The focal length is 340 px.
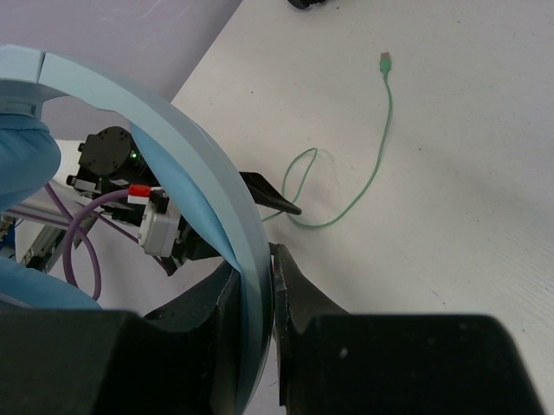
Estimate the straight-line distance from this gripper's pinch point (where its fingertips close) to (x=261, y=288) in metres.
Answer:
0.041

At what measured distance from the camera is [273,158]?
58.7 cm

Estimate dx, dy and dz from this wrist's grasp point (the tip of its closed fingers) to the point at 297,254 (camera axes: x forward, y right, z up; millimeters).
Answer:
(351, 36, -45)

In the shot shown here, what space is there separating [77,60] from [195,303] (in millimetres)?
78

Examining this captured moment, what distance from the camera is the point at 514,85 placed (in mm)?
392

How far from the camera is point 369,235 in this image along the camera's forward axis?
0.444 meters

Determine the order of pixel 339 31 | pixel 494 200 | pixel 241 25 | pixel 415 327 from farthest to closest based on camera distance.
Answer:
pixel 241 25
pixel 339 31
pixel 494 200
pixel 415 327

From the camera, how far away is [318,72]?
0.588 metres

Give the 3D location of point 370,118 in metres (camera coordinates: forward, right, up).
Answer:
(0.496, 0.136, 0.138)

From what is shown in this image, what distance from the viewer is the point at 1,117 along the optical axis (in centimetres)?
11.3

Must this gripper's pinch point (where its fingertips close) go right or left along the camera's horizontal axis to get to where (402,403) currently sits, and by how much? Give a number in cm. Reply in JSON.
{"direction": "right", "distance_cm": 1.7}

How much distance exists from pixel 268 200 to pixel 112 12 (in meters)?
0.625

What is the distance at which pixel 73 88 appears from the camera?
0.313ft

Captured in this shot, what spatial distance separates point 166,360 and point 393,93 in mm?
511

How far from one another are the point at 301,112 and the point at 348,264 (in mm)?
279

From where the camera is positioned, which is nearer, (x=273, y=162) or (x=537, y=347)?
(x=537, y=347)

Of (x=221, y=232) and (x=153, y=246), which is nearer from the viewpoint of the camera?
(x=221, y=232)

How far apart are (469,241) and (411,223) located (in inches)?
2.65

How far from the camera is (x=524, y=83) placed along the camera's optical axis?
386mm

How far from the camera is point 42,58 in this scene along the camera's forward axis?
0.307 ft

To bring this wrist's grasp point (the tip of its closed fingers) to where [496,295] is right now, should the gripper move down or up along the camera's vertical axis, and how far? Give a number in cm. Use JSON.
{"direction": "down", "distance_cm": 6.8}

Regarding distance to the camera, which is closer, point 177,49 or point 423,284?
point 423,284

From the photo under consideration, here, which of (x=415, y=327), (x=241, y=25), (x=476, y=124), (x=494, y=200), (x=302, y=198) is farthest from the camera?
(x=241, y=25)

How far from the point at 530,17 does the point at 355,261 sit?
1.191ft

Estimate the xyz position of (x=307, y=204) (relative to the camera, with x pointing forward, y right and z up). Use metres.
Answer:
(0.516, 0.046, 0.012)

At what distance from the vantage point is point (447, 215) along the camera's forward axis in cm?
39.4

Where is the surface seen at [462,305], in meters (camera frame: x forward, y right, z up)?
(0.358, 0.197, -0.099)
